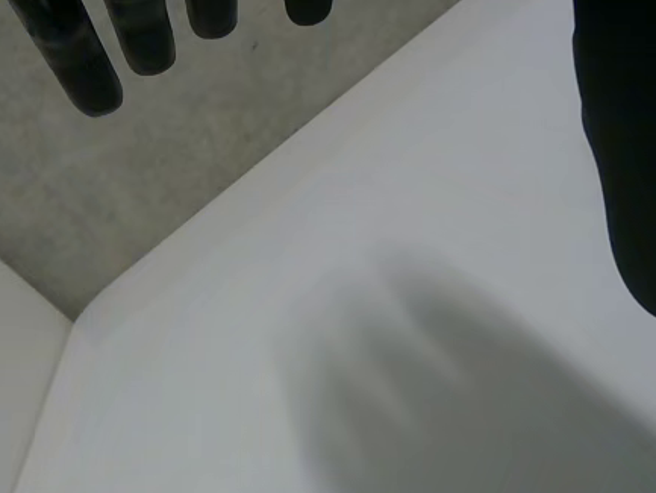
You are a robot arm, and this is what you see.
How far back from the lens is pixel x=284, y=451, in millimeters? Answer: Roughly 264 mm from the viewpoint.
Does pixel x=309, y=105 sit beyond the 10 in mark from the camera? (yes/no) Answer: Yes
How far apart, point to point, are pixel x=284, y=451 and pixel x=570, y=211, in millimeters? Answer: 165 mm or so.
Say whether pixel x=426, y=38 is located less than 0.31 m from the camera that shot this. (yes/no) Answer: No
